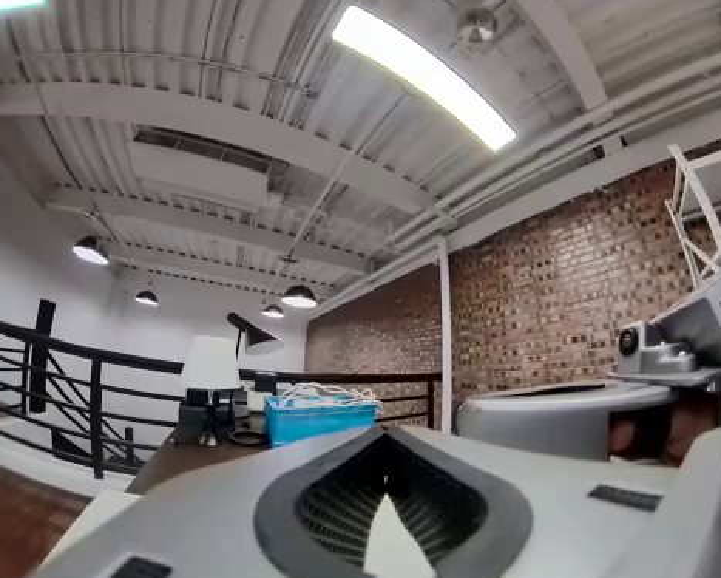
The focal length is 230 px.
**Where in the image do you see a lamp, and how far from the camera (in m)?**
[207, 368], 0.63 m

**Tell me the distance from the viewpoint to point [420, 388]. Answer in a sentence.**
The distance between the camera and point [420, 388] comes out to 2.39 m.

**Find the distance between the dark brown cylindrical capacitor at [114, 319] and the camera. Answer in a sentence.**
I don't see a dark brown cylindrical capacitor.

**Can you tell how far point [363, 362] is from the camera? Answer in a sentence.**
Point [363, 362] is at a depth of 3.57 m.

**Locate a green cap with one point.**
I can't tell, because I don't see any green cap.

